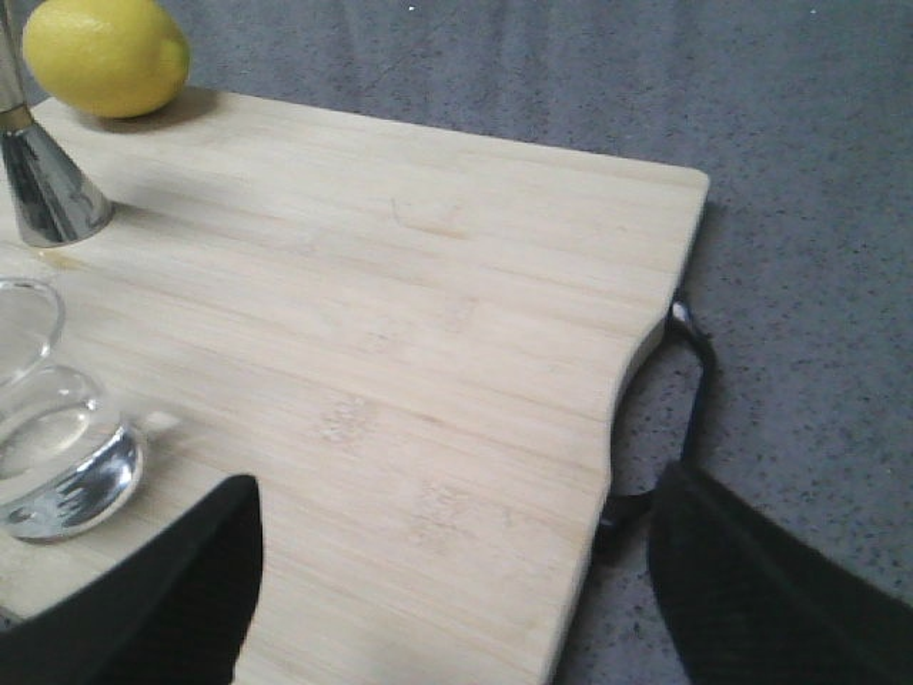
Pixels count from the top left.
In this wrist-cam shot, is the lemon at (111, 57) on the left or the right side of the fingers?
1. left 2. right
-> 1
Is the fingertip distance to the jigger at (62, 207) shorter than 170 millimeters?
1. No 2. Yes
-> 1
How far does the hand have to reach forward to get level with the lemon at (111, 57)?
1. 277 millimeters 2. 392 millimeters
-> 1
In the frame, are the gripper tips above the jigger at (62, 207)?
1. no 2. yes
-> 1
